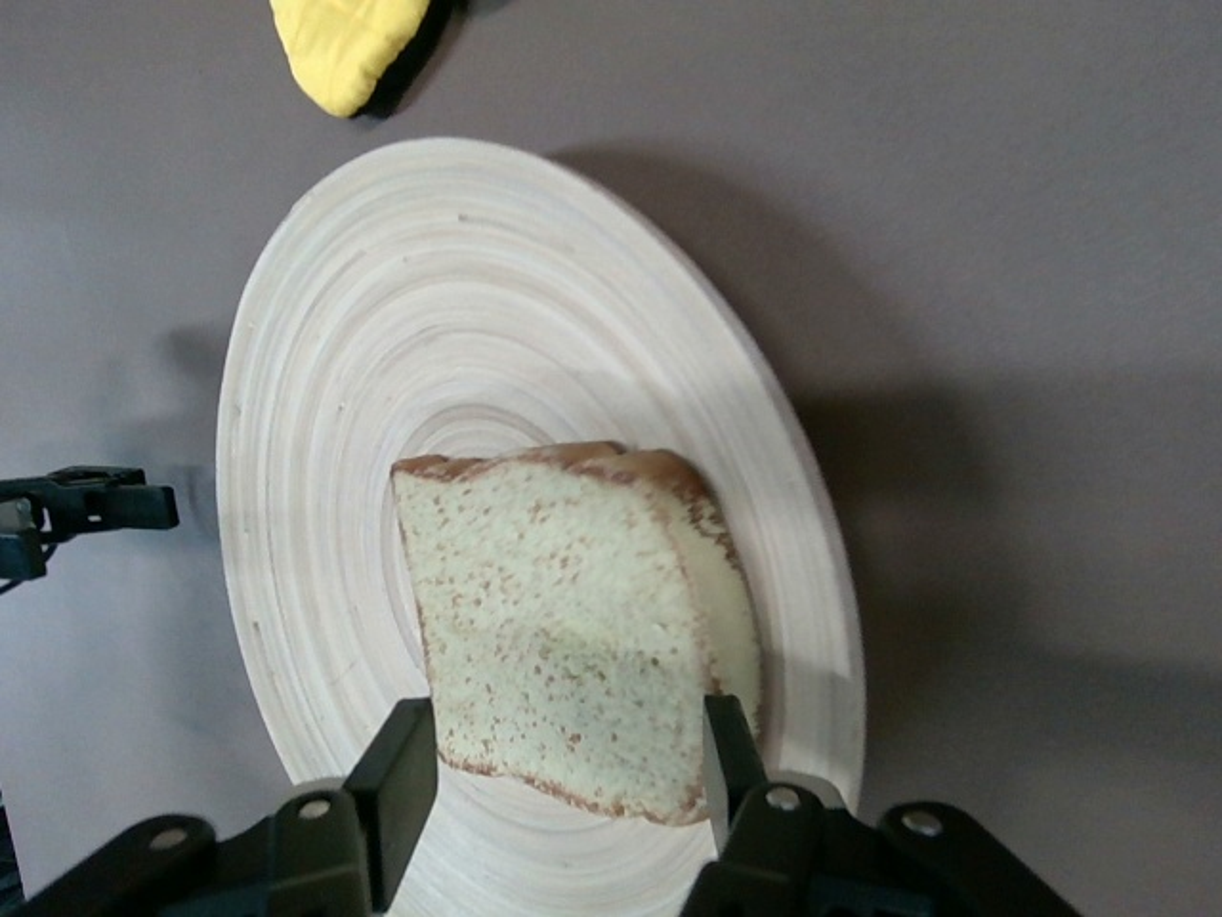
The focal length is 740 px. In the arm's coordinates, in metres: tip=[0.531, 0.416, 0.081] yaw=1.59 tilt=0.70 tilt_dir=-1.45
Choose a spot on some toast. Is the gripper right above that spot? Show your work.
Toast: at (575, 633)
Where the gripper would land: (658, 674)
Offset right in the picture ≈ -0.029 m
Offset up in the picture ≈ 0.004 m
Picture right, in the arm's axes = (cos(yaw), sin(yaw)) = (cos(1.59), sin(1.59)) = (-0.019, 1.000)
Picture up, in the arm's axes = (-sin(yaw), cos(yaw)) = (-1.000, -0.019)
Move = offset right × picture right + offset up × picture up = -0.029 × (-0.019, 1.000) + 0.004 × (-1.000, -0.019) = (-0.003, -0.029) m
Target = tip + move = (0.531, 0.416) + (-0.003, -0.029) = (0.528, 0.387) m
Distance to move = √((-0.003)² + (-0.029)²) = 0.029 m
Lined up (within 0.02 m)? 0.029 ≥ 0.02, so no
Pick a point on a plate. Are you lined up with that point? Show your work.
Plate: at (384, 325)
Where the gripper would land: (658, 674)
Offset right in the picture ≈ -0.133 m
Offset up in the picture ≈ 0.090 m
Picture right, in the arm's axes = (cos(yaw), sin(yaw)) = (cos(1.59), sin(1.59)) = (-0.019, 1.000)
Picture up, in the arm's axes = (-sin(yaw), cos(yaw)) = (-1.000, -0.019)
Move = offset right × picture right + offset up × picture up = -0.133 × (-0.019, 1.000) + 0.090 × (-1.000, -0.019) = (-0.087, -0.135) m
Target = tip + move = (0.531, 0.416) + (-0.087, -0.135) = (0.444, 0.281) m
Distance to move = √((-0.087)² + (-0.135)²) = 0.161 m
Lined up (within 0.02 m)? 0.161 ≥ 0.02, so no
